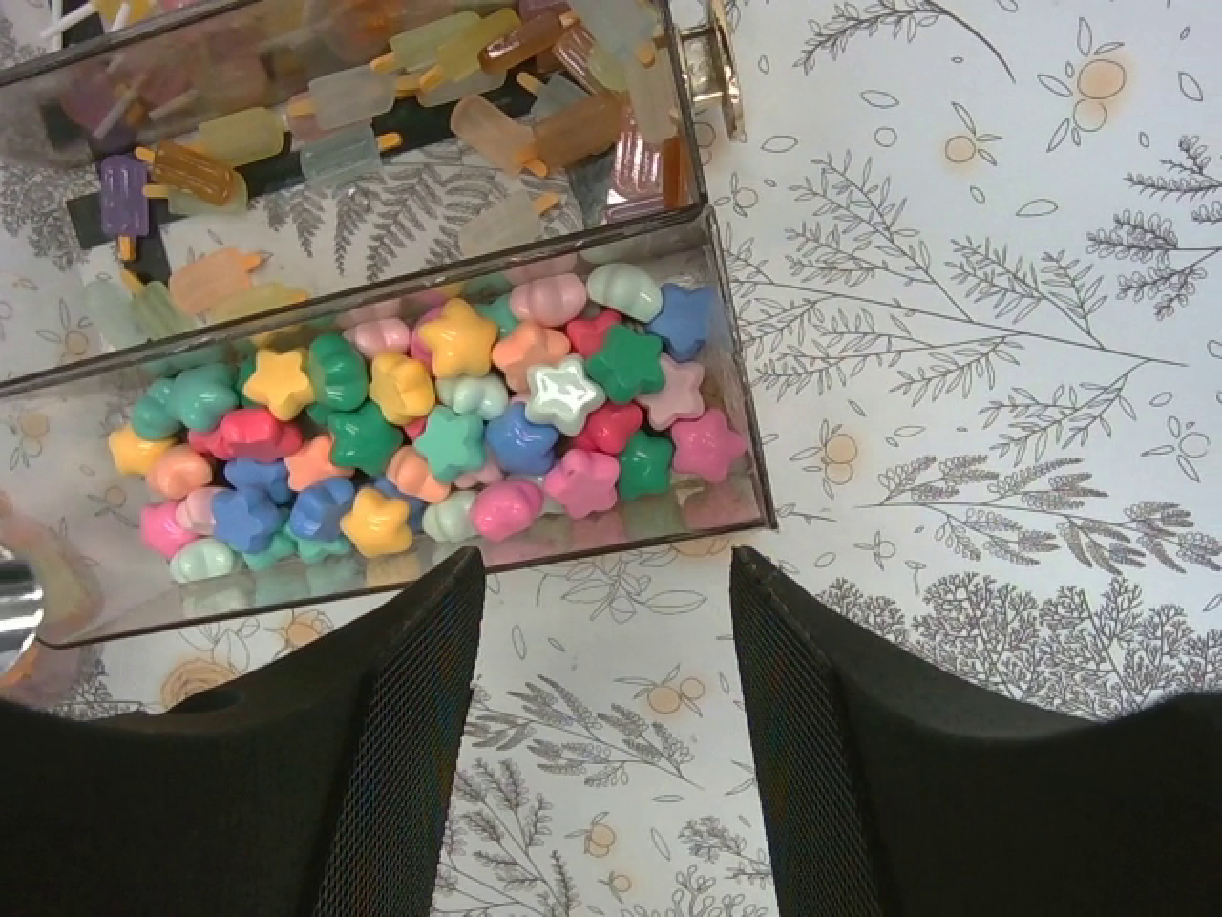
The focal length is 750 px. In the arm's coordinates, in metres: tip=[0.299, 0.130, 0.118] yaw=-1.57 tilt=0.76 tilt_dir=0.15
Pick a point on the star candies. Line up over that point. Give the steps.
Star candies: at (442, 430)
Where the gripper would land: (648, 494)
Offset right in the picture ≈ -0.062 m
Offset up in the picture ≈ 0.020 m
Picture right, in the arm's axes = (cos(yaw), sin(yaw)) = (cos(-1.57), sin(-1.57)) = (0.001, -1.000)
Picture up, in the arm's axes = (-sin(yaw), cos(yaw)) = (1.000, 0.001)
Move = offset right × picture right + offset up × picture up = -0.062 × (0.001, -1.000) + 0.020 × (1.000, 0.001) = (0.020, 0.062) m
Target = tip + move = (0.299, 0.130) + (0.020, 0.062) = (0.319, 0.192) m
Length of the move = √(0.020² + 0.062²) = 0.065 m
Lined up before moving (within 0.02 m)? 0.065 ≥ 0.02, so no
